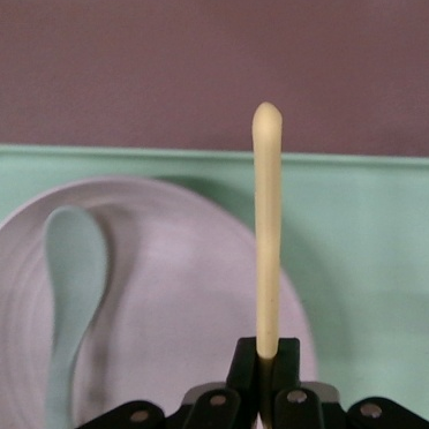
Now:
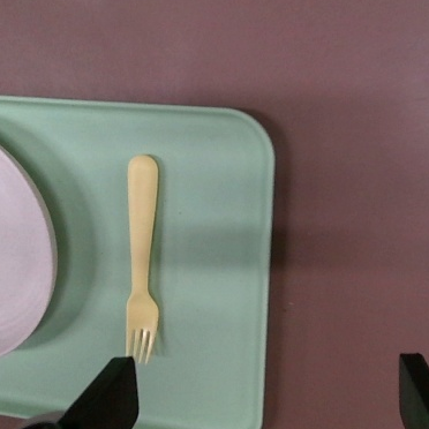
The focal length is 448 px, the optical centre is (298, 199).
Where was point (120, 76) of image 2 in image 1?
[408, 123]
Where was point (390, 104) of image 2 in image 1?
out of view
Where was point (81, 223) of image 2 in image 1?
[331, 333]
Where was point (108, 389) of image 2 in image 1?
on the gripper
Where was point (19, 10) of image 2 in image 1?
[260, 38]
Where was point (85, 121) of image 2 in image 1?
[352, 186]
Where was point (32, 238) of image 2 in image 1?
hidden
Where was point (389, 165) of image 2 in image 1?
out of view
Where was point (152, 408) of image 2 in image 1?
out of view
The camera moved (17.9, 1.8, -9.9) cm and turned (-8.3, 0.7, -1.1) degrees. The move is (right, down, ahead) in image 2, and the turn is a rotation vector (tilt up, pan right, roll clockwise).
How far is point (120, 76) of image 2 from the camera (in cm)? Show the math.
Same point in image 1: (408, 123)
Lens distortion: small
Corrected for the turn = (408, 123) rotated by (8.3, -0.7, 1.1) degrees = (408, 57)
Disparity in x = 408 - 120 = 288 px
Pixels from centre = 408 - 298 = 110 px
Depth = (focal length · move right - pixels from centre · move ahead) / disparity = (448 · 17.9 - 110 · (-9.9)) / 288 = (8019.2 - (-1089)) / 288 = 9108.2 / 288 = 31.6 cm
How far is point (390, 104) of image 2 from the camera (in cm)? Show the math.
Same point in image 1: out of view, so can't triangulate
Depth ≈ 29.1 cm
